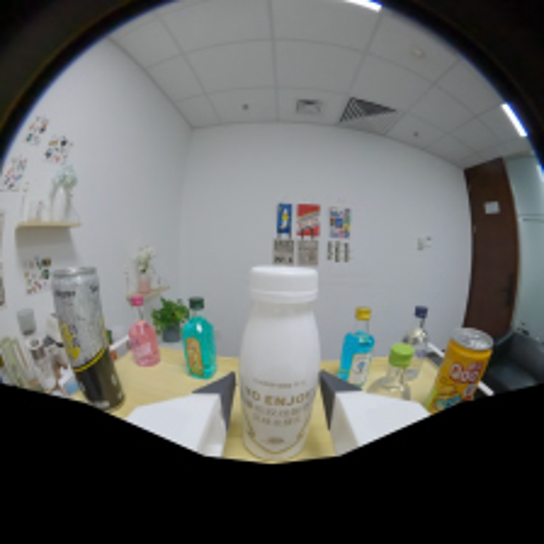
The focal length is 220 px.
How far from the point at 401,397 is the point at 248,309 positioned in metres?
1.93

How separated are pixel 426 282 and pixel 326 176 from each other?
1.58 meters

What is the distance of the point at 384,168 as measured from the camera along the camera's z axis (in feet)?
5.88

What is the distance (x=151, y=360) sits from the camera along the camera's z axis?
0.24 metres

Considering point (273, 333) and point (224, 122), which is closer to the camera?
point (273, 333)

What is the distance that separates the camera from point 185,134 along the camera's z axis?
1712 mm

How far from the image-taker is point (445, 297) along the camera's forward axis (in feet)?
6.24

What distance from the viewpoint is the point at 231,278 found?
1.97 metres

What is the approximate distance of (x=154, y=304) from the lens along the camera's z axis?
4.902ft

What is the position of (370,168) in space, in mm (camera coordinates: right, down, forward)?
(999, -1067, 1802)

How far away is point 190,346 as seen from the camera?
0.726 feet

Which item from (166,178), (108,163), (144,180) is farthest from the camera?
(166,178)

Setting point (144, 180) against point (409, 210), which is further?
point (409, 210)

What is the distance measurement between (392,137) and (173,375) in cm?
267.1

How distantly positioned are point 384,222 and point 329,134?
41.94 inches

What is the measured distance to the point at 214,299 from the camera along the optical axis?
6.577 ft

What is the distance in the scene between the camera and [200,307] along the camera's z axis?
9.19 inches

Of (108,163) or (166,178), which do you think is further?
(166,178)

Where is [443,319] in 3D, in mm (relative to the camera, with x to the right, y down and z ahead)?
(2119, 569, 1931)

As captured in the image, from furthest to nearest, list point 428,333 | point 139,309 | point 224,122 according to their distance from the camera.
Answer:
point 428,333 > point 224,122 > point 139,309

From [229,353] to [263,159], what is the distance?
198.1cm

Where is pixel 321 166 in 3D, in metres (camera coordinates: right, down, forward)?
(0.479, -1.036, 1.827)

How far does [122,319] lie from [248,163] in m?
1.73
